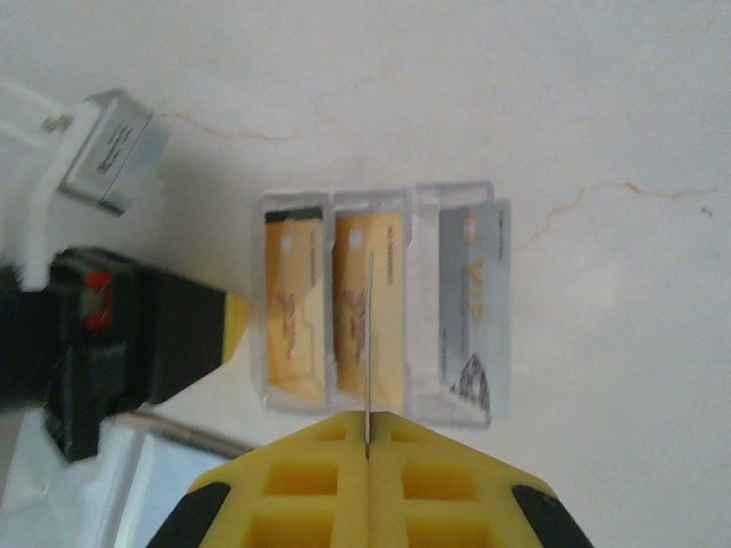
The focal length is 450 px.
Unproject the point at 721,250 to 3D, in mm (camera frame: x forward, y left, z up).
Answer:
(241, -194, 13)

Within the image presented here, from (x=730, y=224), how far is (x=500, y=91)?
143mm

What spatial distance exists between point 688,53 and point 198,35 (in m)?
0.26

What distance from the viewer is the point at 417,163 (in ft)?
0.79

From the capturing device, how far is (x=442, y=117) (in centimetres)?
24.0

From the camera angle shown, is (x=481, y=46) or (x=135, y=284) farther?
(x=481, y=46)

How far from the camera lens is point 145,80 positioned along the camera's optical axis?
24.2 cm

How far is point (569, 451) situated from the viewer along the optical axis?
25.1 centimetres

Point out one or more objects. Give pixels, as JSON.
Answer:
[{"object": "edge-on card", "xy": [369, 343]}]

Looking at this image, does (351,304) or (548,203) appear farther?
(548,203)

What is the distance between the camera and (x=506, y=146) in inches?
9.44

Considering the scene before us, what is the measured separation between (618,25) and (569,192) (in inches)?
3.53

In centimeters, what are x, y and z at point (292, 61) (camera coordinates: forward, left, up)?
(23.9, 3.8, 11.4)

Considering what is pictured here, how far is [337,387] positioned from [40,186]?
14.3cm

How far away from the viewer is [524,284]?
245mm

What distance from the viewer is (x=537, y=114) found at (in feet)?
0.78

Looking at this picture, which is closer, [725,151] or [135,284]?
[135,284]

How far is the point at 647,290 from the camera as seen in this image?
0.800 ft
